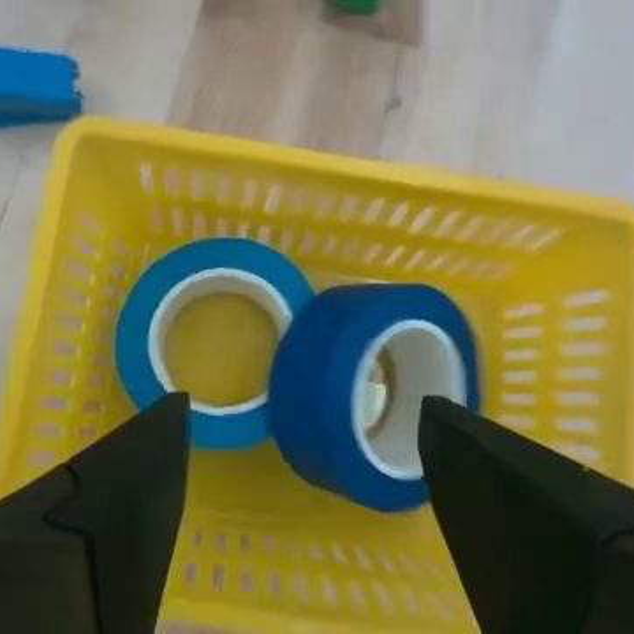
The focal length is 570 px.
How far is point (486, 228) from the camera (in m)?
0.158
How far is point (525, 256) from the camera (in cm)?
16.7
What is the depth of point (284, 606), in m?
0.130
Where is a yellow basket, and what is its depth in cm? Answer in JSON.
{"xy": [129, 194], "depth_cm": 15.7}
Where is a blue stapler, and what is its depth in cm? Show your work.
Location: (14, 87)
Endpoints: (18, 50), (18, 125)
Span in the image = 125 - 50 = 75 px
Physical span ≈ 2.5 cm
Depth = focal length · physical span / span in the image = 570 · 2.5 / 75 = 19.0 cm
